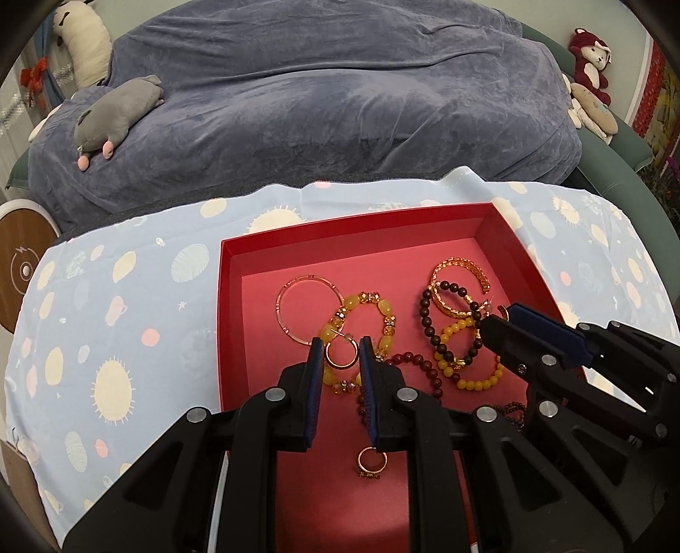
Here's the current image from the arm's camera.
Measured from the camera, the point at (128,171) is 55 centimeters away.
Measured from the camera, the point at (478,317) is 19 centimeters away.
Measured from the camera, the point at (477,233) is 24 centimeters away.
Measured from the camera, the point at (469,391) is 17 centimeters away.
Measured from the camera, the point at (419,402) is 7 centimeters away.
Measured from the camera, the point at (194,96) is 70 centimeters away.
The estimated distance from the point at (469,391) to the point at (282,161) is 68 centimeters.
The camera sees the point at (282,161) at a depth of 65 centimeters.
